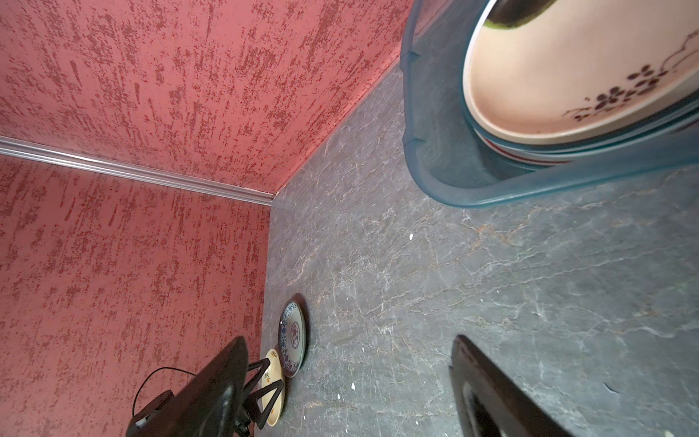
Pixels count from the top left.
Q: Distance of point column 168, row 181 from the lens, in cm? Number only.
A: 79.9
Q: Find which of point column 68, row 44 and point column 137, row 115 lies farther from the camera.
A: point column 137, row 115
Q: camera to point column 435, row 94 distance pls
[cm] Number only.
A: 33.6
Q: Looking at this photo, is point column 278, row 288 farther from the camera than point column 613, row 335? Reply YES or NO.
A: YES
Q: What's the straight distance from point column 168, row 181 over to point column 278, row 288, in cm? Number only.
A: 49.3
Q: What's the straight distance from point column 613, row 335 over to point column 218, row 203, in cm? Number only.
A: 96.8
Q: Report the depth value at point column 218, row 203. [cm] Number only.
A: 88.5
